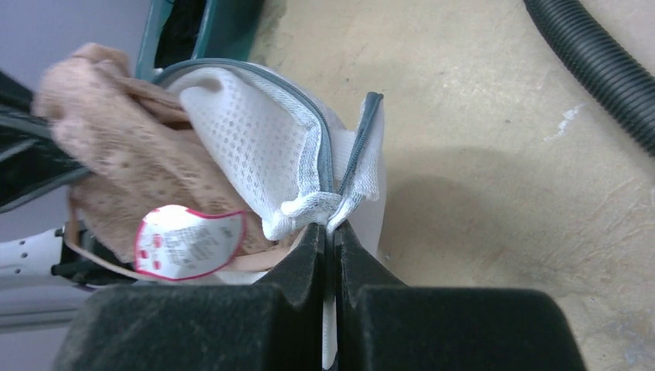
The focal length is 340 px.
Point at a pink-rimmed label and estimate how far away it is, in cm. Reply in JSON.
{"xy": [187, 243], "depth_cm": 15.6}
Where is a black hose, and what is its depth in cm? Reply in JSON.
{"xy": [612, 76], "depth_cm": 18.1}
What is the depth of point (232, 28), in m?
0.454
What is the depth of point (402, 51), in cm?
30.8
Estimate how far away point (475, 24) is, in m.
0.263
